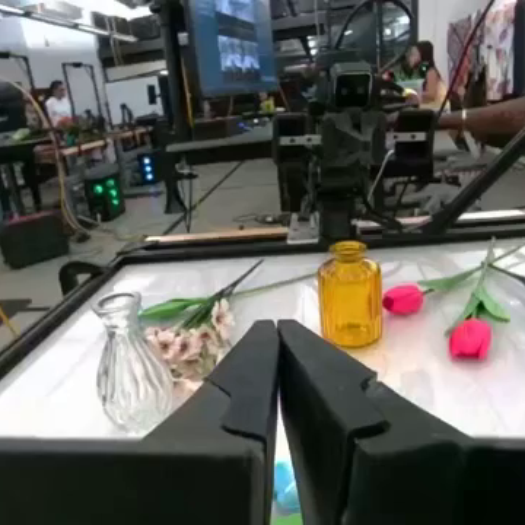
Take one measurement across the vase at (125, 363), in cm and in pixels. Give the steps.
Real size: about 4.5 cm
Edges: (97, 375), (154, 352)
Size in the image = sqrt((154 - 97)^2 + (375 - 352)^2) = 61 px
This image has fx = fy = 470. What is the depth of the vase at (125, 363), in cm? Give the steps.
Distance = focal length * real size / size in the image = 470 * 4.5 / 61 = 34.7 cm
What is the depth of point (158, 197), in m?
5.79
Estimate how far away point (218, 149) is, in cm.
136.2
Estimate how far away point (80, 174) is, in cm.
491.2
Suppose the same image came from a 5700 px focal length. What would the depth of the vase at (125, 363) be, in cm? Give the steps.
Distance = focal length * real size / size in the image = 5700 * 4.5 / 61 = 420.5 cm
